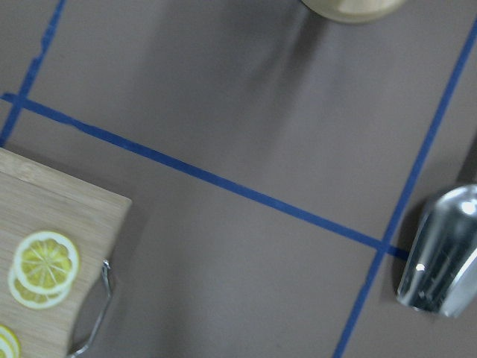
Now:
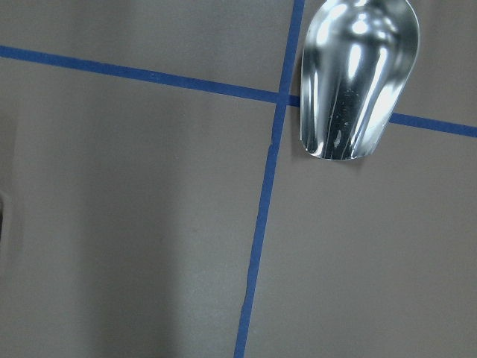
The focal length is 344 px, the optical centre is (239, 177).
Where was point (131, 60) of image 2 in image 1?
[260, 185]
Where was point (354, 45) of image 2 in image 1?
[461, 221]
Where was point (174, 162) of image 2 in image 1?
[275, 282]
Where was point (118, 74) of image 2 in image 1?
[246, 195]
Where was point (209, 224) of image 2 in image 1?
[293, 345]
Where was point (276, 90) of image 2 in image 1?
[380, 238]
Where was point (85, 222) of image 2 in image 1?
[183, 320]
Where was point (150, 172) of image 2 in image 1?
[253, 287]
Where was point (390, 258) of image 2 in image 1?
out of view
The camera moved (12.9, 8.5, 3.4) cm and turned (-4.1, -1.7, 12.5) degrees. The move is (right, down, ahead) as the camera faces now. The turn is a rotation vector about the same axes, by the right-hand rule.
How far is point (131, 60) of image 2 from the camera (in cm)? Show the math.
Match in image 1: (260, 185)
Lens distortion: small
Without the rotation = (260, 185) rotated by (4.1, 1.7, -12.5) degrees = (269, 155)
Disparity in x = 269 - 131 = 138 px
Pixels from centre = 269 - 239 = 30 px
Depth = (focal length * move right - pixels from centre * move ahead) / disparity = (344 * 12.9 - 30 * 3.4) / 138 = (4437.6 - 102) / 138 = 4335.6 / 138 = 31.4 cm
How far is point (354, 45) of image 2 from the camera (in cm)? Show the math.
Match in image 1: (461, 221)
Lens distortion: small
Without the rotation = (461, 221) rotated by (4.1, 1.7, -12.5) degrees = (477, 146)
Disparity in x = 477 - 354 = 123 px
Pixels from centre = 477 - 239 = 238 px
Depth = (focal length * move right - pixels from centre * move ahead) / disparity = (344 * 12.9 - 238 * 3.4) / 123 = (4437.6 - 809.2) / 123 = 3628.4 / 123 = 29.5 cm
